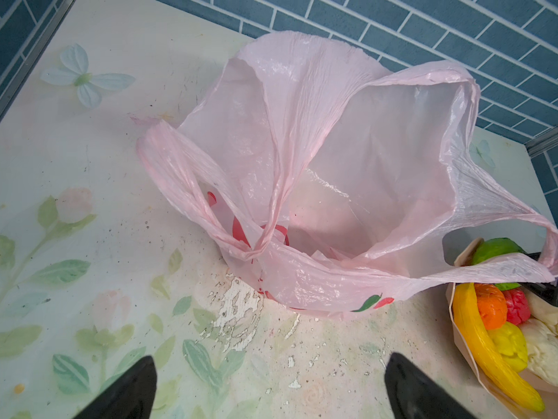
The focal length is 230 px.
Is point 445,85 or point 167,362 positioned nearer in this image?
point 445,85

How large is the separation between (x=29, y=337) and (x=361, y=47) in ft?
2.333

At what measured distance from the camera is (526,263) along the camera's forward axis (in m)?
0.225

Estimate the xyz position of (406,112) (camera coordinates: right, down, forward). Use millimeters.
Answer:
(133, -93, 259)

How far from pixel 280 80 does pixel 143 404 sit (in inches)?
8.54

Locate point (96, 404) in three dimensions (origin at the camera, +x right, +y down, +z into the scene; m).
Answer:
(-0.054, 0.053, 0.062)

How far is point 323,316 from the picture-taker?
329 mm

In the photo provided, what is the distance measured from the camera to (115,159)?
0.322m

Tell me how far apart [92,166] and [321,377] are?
0.403 m

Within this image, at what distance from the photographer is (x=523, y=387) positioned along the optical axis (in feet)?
1.004

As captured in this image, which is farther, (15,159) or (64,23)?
(64,23)

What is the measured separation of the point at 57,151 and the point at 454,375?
0.656 metres

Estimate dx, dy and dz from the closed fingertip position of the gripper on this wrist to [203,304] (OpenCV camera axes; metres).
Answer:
(-0.093, 0.056, 0.198)

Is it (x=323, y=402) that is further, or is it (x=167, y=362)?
(x=323, y=402)

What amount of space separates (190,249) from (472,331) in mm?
396

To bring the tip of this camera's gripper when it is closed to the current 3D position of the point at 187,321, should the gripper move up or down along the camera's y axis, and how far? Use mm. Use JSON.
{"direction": "down", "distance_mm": 71}

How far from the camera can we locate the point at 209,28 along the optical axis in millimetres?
478

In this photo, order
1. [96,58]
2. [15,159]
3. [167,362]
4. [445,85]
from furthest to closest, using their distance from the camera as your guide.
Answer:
[96,58], [15,159], [167,362], [445,85]

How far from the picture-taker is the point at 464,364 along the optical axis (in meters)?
0.380

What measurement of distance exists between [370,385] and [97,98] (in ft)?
1.813

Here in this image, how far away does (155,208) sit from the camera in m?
0.314

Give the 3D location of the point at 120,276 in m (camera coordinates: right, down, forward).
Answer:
(-0.192, 0.076, 0.270)

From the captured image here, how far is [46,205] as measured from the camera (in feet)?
0.899

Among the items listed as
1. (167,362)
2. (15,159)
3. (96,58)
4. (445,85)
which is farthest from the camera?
(96,58)

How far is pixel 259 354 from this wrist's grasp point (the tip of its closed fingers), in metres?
0.229

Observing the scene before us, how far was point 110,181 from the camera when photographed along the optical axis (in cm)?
30.8

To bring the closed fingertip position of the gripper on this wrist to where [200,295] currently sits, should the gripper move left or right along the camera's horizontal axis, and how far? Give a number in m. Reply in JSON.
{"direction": "left", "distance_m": 0.098}
